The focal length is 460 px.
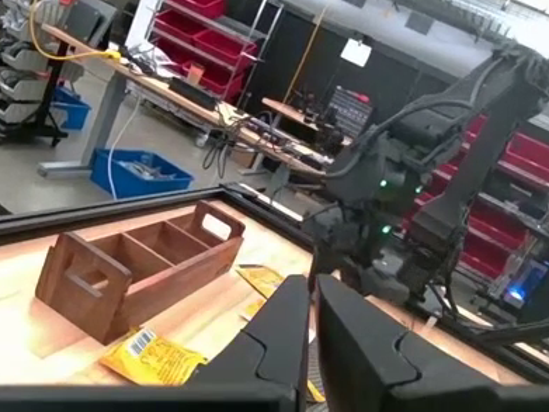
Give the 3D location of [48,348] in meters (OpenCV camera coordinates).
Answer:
(-0.165, 0.103, 0.325)

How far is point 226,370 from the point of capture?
62 mm

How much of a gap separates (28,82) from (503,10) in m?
4.121

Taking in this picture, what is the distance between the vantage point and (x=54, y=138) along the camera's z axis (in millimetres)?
3178

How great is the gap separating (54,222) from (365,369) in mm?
466

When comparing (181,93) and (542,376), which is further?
(181,93)

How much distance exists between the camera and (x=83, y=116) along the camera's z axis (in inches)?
136.99

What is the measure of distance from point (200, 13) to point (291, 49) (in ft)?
3.483

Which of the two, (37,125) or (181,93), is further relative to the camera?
(37,125)

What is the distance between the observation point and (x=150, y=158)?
3.232 m

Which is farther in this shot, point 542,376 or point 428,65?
point 428,65

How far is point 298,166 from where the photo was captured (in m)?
2.055

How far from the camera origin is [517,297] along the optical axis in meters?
3.954

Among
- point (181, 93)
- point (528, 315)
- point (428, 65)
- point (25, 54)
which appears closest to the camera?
point (181, 93)

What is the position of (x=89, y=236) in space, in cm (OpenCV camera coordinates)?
(-20.3, 3.4, 49.4)

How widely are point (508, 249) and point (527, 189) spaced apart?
22.90 inches

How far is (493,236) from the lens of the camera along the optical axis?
422.0 centimetres

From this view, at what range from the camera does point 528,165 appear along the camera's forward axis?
4.172m

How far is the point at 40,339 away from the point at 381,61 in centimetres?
492.1

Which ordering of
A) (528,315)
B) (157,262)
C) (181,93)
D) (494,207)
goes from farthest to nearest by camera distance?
(494,207) > (528,315) > (181,93) > (157,262)

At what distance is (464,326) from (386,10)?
4.750m

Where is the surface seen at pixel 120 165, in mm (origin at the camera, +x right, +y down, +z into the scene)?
(-955, -250, 2806)

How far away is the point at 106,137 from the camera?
3002mm
